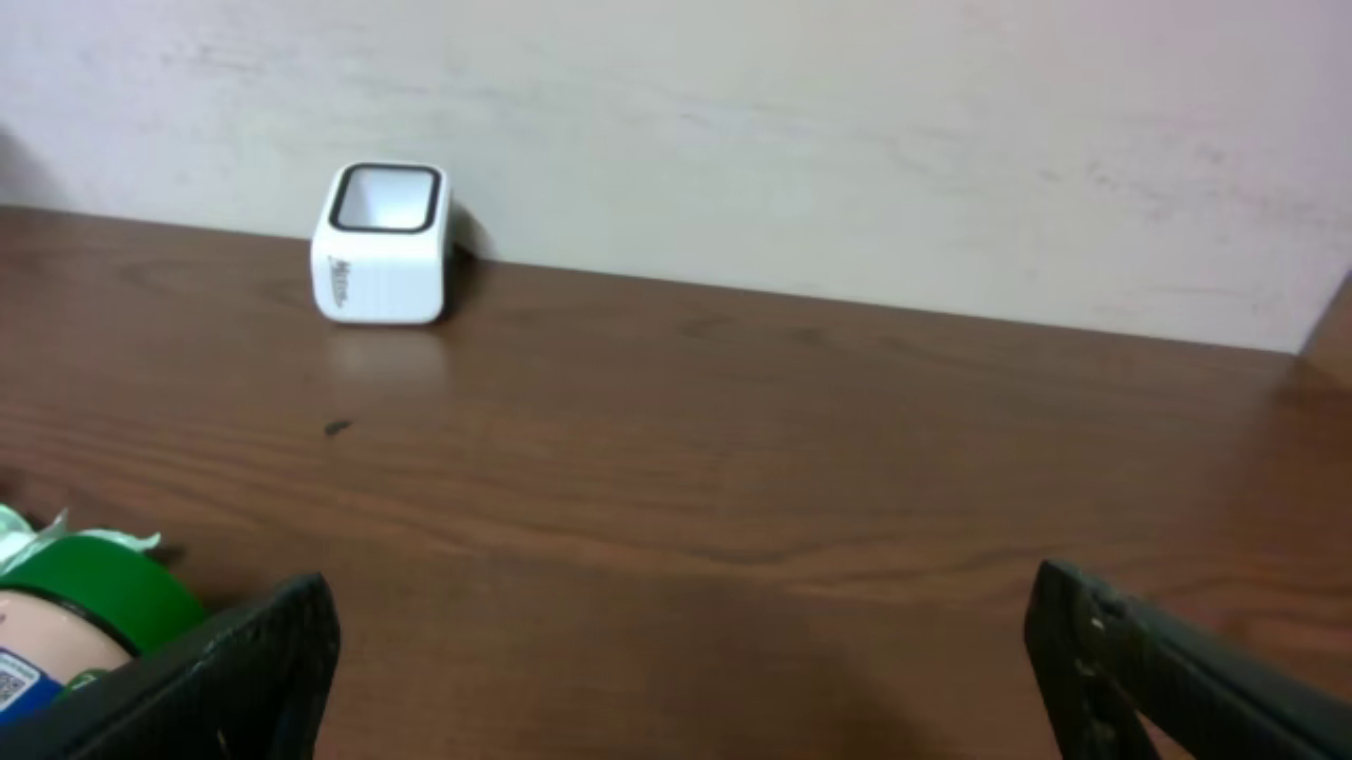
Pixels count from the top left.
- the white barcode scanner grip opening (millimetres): 87
